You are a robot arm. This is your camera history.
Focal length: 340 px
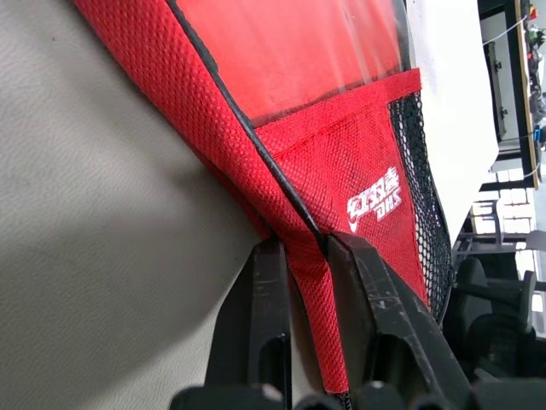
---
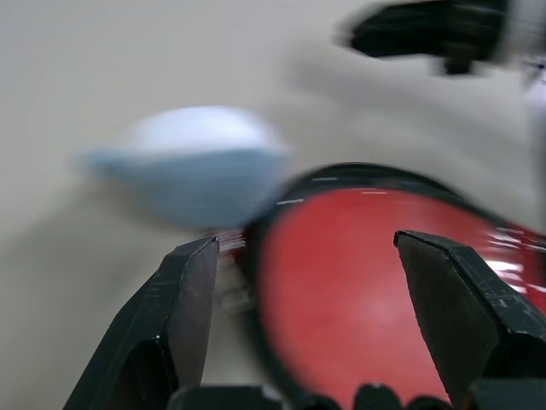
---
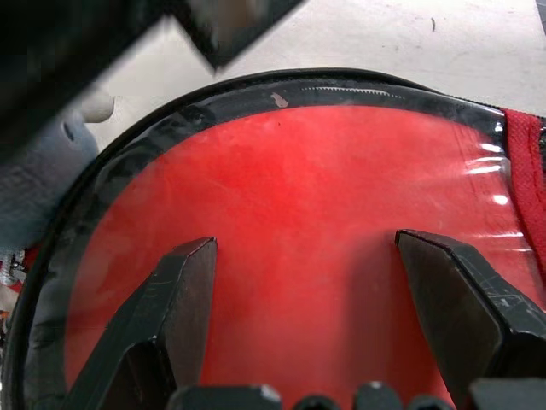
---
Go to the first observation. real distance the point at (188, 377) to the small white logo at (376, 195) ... 0.101 metres
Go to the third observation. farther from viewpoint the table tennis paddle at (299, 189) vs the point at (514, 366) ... the table tennis paddle at (299, 189)
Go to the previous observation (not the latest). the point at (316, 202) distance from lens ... 0.211 metres
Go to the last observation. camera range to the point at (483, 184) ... 0.118 metres
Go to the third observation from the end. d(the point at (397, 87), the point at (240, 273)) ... 0.145 metres
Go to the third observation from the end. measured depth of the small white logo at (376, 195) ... 0.145 metres
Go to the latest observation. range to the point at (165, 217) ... 0.115 metres
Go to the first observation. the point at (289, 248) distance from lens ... 0.096 metres
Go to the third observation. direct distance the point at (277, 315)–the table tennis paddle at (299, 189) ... 0.042 metres
